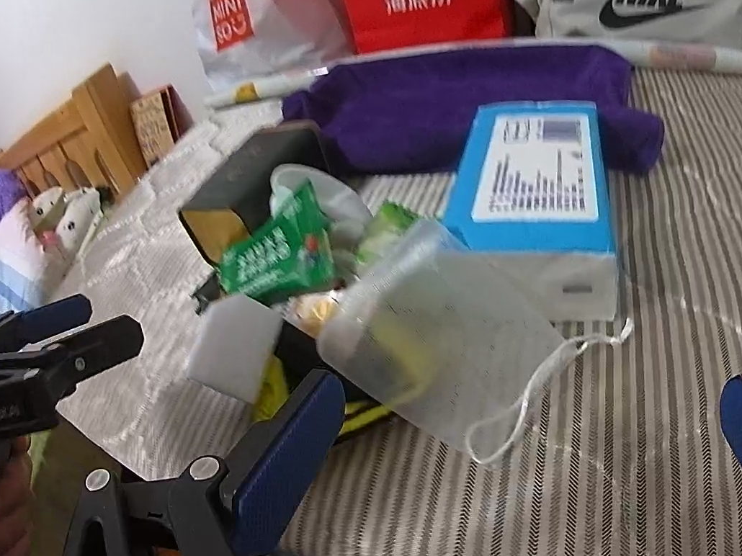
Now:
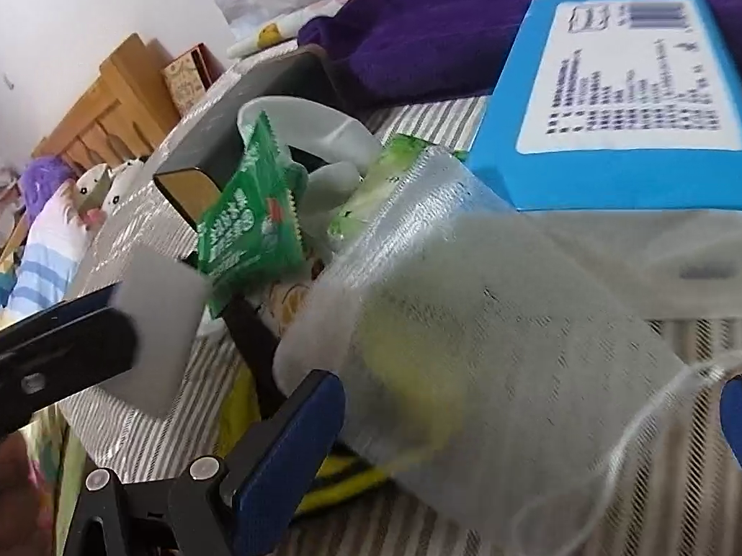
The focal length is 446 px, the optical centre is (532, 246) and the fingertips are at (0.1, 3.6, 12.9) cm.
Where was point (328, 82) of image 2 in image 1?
[320, 153]
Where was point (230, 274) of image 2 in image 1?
[265, 289]
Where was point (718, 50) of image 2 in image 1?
[595, 157]
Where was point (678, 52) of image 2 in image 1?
[569, 159]
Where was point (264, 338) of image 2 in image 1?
[292, 331]
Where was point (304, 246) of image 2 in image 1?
[334, 271]
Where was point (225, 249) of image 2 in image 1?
[257, 271]
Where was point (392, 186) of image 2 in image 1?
[393, 235]
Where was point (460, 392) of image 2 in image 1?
[436, 358]
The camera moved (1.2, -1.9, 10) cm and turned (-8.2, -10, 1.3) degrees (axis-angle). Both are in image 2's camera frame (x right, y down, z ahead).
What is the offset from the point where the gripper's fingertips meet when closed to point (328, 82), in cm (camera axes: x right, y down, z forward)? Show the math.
Match in image 1: (320, 153)
Lens distortion: noticeable, but triangulation still works here
With the camera's turn undone = (320, 153) rotated by (8.2, 10, -1.3) degrees = (400, 96)
Shift in x = 400 − 328 = 72 px
Pixels from centre = 400 − 532 = -132 px
Depth = (focal length × move right − pixels from centre × move ahead) / shift = (446 × 1.2 − (-132) × 10) / 72 = (535.2 − (-1320)) / 72 = 1855.2 / 72 = 25.8 cm
Right of the camera ≈ -13.5 cm
Down from the camera ≈ -10.9 cm
From the fingertips = (right, down, depth) − fingertips = (-13.5, -10.9, 25.8) − (0.1, 3.6, 12.9) = (-13.6, -14.5, 12.9) cm
Would closing now pinch that exact spot? no
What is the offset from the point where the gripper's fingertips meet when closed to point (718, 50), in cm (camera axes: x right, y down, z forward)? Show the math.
Match in image 1: (595, 157)
Lens distortion: too large to triangulate
Estimated depth ≈ 14.2 cm
Right of the camera ≈ 6.8 cm
Down from the camera ≈ -7.2 cm
From the fingertips = (right, down, depth) − fingertips = (6.8, -7.2, 14.2) − (0.1, 3.6, 12.9) = (6.7, -10.8, 1.3) cm
Would closing now pinch that exact spot? no
